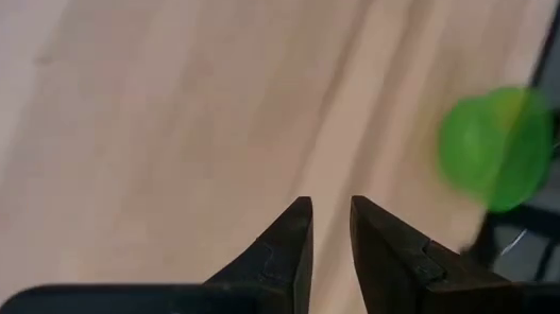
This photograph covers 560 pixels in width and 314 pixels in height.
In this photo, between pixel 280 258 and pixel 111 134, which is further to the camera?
pixel 111 134

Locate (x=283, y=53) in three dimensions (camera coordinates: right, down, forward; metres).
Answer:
(0.003, -0.081, 0.269)

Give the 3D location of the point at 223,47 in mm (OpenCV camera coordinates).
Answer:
(-41, -80, 253)

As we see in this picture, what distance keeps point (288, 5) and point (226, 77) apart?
0.248 ft

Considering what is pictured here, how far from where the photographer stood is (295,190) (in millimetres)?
287

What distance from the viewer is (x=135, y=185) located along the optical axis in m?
0.24

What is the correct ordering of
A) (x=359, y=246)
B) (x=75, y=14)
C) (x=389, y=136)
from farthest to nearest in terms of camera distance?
1. (x=389, y=136)
2. (x=75, y=14)
3. (x=359, y=246)

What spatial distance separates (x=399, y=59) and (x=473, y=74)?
0.315 ft

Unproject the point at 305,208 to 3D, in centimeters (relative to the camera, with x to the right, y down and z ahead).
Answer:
(0.7, 1.4, 9.4)

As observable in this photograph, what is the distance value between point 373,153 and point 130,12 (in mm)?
220

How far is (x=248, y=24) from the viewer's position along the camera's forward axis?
0.26 metres

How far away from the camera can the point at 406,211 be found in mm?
330

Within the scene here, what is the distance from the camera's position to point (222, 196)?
267 mm

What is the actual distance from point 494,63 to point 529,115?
6.6cm

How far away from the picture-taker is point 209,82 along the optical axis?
25.3 cm

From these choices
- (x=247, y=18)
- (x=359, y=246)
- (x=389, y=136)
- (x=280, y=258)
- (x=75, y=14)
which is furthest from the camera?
(x=389, y=136)

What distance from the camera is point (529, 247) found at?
16.17 inches

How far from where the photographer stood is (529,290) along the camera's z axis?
0.03 m

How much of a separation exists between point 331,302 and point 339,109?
0.17 meters

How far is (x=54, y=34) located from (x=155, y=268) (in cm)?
16.9

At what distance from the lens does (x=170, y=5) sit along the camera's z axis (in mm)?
238

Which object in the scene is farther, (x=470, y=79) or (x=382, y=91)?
(x=470, y=79)

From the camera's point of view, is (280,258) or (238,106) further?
(238,106)
